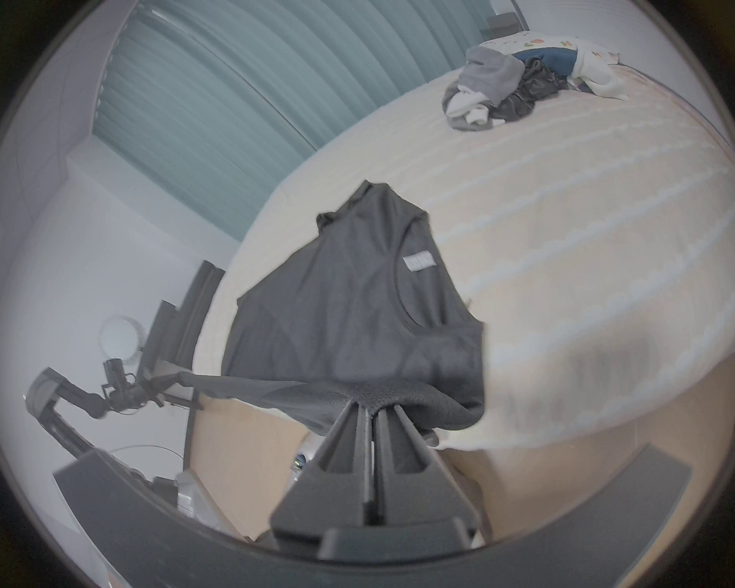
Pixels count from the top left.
sensor-to-point at (510,411) distance (mm) ... 123
depth at the point at (413,204) (mm) ... 285
the point at (510,309) depth value (mm) ... 155
